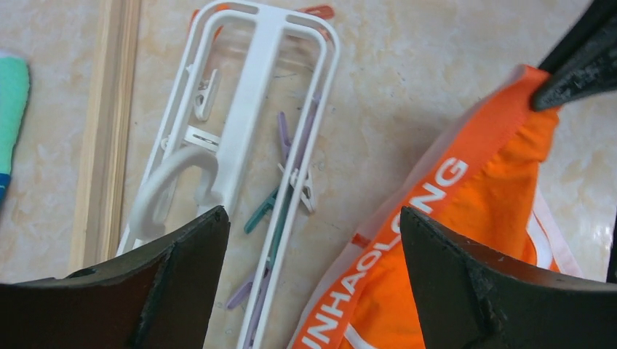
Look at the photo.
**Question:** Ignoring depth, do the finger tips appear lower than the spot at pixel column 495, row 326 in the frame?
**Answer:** no

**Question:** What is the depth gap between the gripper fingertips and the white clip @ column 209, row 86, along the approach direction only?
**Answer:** 18.1 cm

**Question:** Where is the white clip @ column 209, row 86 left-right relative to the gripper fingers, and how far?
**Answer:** left by 10.2 cm

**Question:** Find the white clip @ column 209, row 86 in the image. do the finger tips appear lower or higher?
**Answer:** lower

